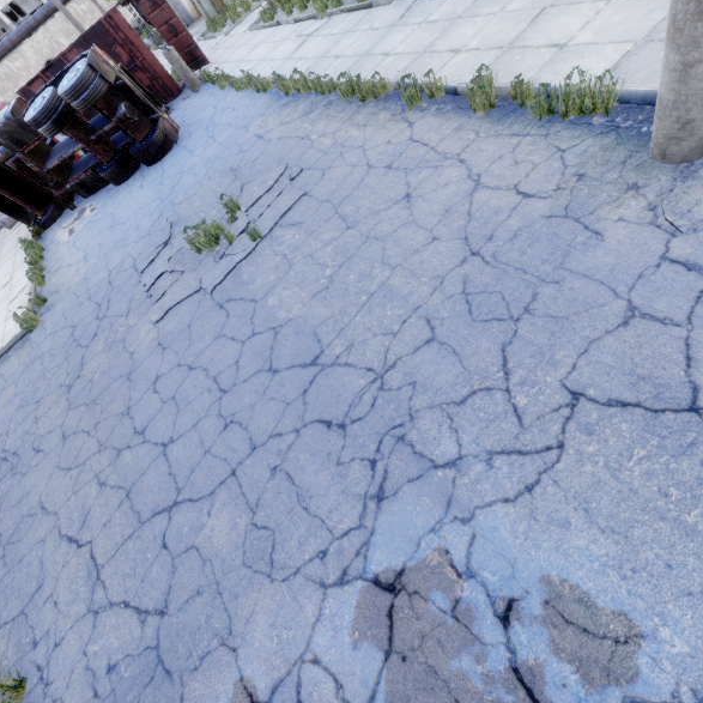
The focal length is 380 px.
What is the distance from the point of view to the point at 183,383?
17.6 ft

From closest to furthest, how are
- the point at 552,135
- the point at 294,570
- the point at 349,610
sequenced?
1. the point at 349,610
2. the point at 294,570
3. the point at 552,135

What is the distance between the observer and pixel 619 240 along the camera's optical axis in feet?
11.0

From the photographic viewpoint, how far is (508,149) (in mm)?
4633

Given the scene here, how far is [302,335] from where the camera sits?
471 centimetres

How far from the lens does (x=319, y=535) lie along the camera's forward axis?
3334mm

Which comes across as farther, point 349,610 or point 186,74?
point 186,74

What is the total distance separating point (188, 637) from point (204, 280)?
4882 millimetres

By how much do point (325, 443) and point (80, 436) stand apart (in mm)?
4424

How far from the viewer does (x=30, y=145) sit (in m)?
12.1

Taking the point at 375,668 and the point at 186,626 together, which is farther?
the point at 186,626

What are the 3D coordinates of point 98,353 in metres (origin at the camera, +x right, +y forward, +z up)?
(-4.59, 7.08, -0.03)

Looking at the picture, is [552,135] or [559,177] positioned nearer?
[559,177]

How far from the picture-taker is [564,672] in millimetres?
2222

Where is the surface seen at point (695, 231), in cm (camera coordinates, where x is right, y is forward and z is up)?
(281, 304, 98)

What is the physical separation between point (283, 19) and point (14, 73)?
146ft

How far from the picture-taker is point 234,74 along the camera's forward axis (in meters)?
13.0

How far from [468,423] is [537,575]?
3.66ft

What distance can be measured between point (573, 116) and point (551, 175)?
3.25ft

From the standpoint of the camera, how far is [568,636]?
2286 mm

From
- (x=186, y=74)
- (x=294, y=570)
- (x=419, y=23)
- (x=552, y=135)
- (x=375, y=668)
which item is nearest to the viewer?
(x=375, y=668)

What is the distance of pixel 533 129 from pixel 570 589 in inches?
190

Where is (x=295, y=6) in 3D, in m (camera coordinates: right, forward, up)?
(-1.99, 13.23, 12.26)
